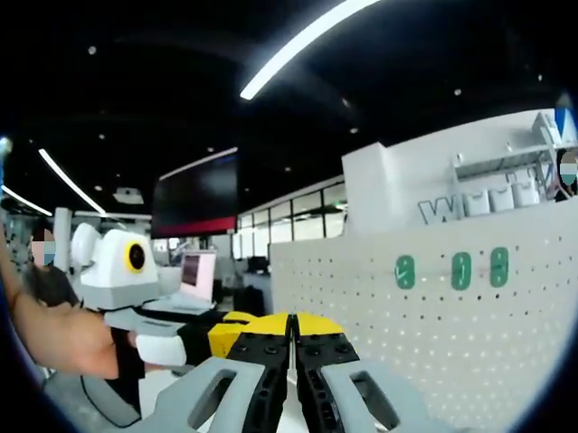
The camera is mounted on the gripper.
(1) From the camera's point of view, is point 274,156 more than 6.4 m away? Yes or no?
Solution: no
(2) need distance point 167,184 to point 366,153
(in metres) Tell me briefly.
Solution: The distance is about 2.68 m.
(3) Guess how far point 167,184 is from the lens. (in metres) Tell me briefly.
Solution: It's roughly 0.84 m from the lens.
